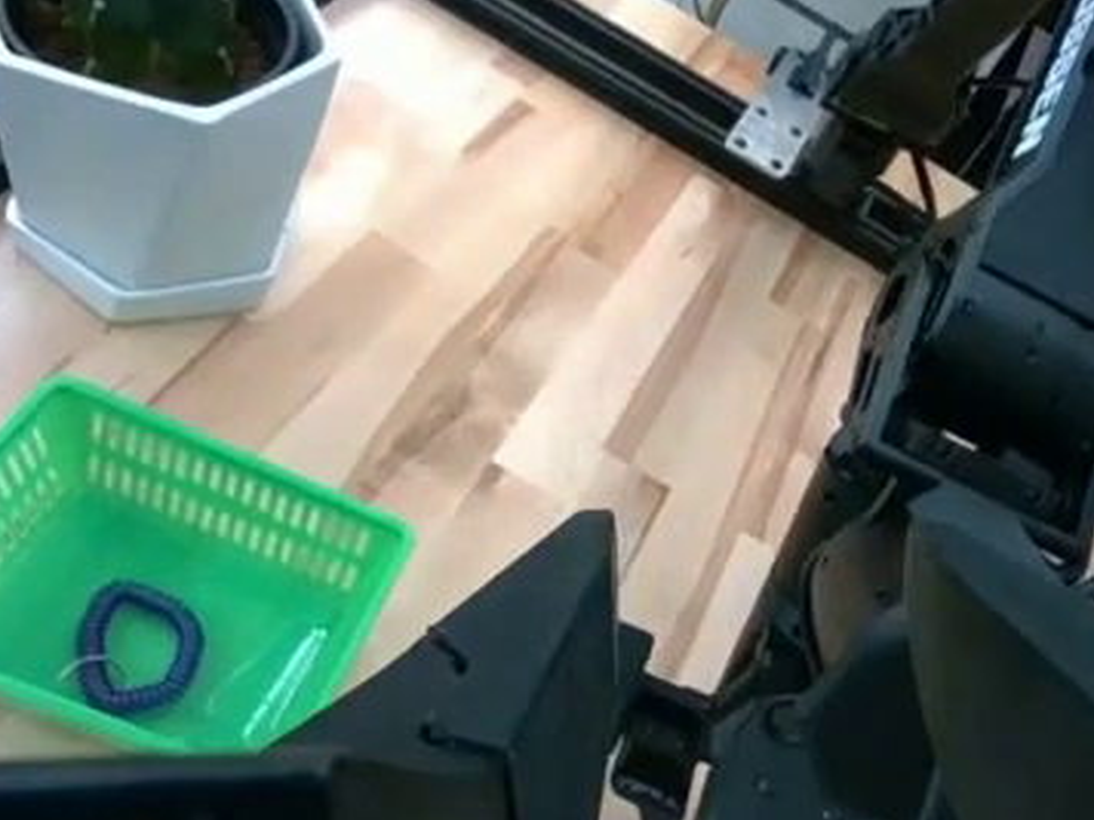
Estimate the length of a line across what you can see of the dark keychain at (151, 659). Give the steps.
Actual size ≈ 4.6 cm
Endpoints: (81, 628), (191, 677)
Apparent size = √((191 - 81)² + (677 - 628)²) = 120 px
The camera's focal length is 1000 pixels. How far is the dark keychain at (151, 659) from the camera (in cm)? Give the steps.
Depth = focal length · actual size / apparent size = 1000 · 4.6 / 120 = 38.3 cm
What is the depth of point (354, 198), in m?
0.577
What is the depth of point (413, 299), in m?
0.550
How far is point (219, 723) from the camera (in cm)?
38.1
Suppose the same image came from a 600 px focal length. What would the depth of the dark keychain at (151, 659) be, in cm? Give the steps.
Depth = focal length · actual size / apparent size = 600 · 4.6 / 120 = 23.0 cm
